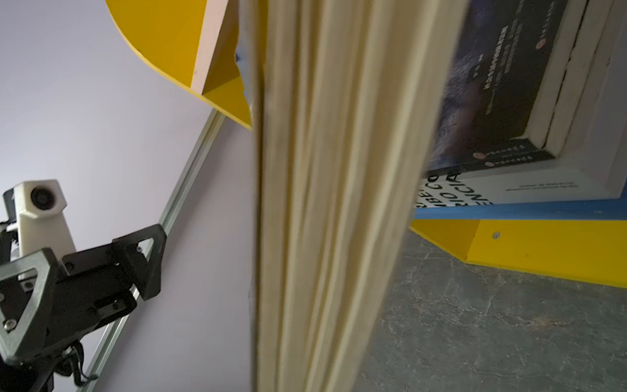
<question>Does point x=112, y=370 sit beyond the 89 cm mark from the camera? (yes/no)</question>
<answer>no</answer>
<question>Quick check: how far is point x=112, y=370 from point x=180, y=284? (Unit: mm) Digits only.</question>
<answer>224</answer>
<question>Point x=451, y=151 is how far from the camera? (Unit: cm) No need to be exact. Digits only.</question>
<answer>28</answer>
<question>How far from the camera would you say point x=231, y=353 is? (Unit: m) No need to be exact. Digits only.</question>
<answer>0.73</answer>
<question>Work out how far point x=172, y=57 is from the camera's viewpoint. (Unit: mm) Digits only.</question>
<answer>336</answer>
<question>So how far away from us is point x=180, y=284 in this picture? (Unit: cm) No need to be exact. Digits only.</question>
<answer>69</answer>
